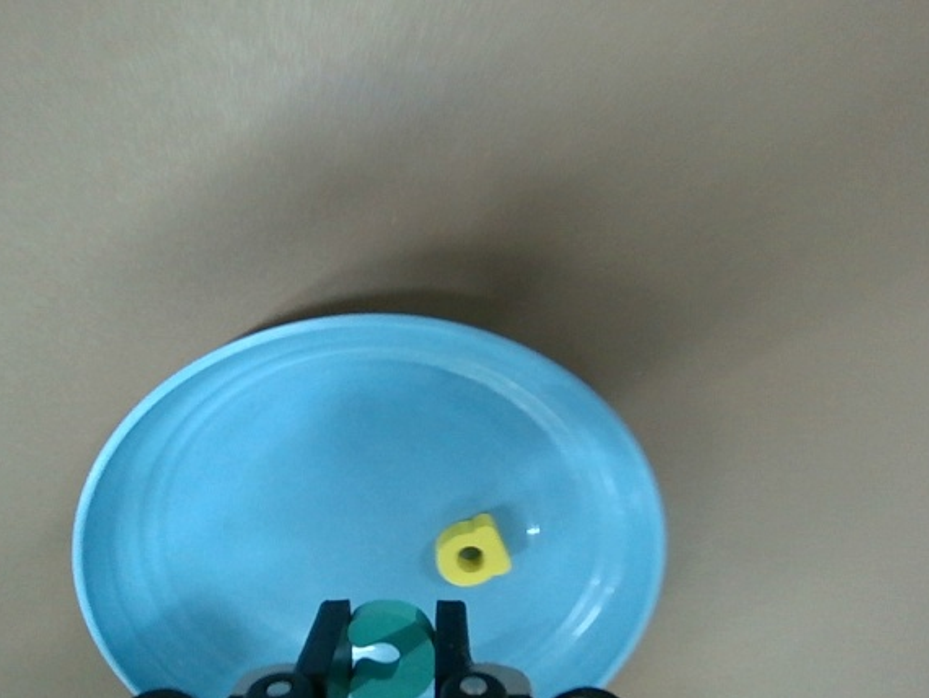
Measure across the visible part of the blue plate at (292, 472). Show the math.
True span ≈ 18.6 cm
Edge pixels: (76, 514), (660, 505)
Span in the image = √((660 - 76)² + (514 - 505)²) = 584 px
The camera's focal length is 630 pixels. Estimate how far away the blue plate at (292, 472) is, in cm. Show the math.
Distance from the camera = focal length · true span / span in the image = 630 · 18.6 / 584 = 20.1 cm
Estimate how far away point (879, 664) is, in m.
0.288
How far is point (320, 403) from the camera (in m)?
0.207
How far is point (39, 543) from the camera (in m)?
0.228
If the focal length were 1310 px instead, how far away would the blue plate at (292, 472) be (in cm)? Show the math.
Distance from the camera = focal length · true span / span in the image = 1310 · 18.6 / 584 = 41.7 cm
